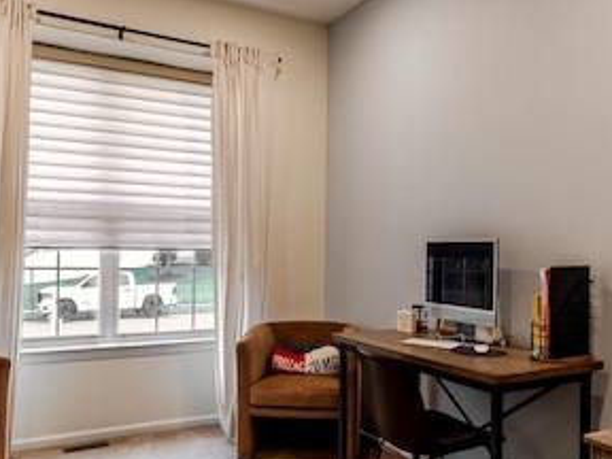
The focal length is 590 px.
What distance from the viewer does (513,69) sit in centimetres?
281

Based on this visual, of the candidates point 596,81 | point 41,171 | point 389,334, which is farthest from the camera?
point 41,171

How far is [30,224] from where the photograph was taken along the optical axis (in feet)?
12.0

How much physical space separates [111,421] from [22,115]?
1931 mm

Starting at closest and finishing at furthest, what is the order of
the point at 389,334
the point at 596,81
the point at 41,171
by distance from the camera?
the point at 596,81 < the point at 389,334 < the point at 41,171

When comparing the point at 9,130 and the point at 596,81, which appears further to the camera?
the point at 9,130

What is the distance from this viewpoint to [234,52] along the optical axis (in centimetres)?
399

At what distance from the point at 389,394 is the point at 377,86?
2215mm

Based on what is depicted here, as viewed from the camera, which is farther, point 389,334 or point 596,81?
point 389,334

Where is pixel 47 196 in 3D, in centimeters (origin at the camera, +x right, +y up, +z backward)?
(-157, 19, -374)

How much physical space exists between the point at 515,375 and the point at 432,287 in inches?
39.7

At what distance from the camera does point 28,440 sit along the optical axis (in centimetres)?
357

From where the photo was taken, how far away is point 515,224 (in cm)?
275

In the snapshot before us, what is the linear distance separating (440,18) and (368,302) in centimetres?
173

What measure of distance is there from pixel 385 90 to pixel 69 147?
200 cm

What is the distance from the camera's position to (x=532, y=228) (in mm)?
2656

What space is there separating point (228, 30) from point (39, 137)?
4.57 feet

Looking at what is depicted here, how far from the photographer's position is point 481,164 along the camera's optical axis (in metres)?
2.97

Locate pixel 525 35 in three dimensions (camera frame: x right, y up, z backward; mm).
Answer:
(1005, 874, -2749)

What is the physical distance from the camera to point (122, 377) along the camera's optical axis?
385 centimetres

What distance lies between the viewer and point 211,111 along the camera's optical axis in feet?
13.3

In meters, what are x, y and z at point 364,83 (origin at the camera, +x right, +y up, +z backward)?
(0.39, 0.94, -3.98)

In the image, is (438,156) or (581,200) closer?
(581,200)
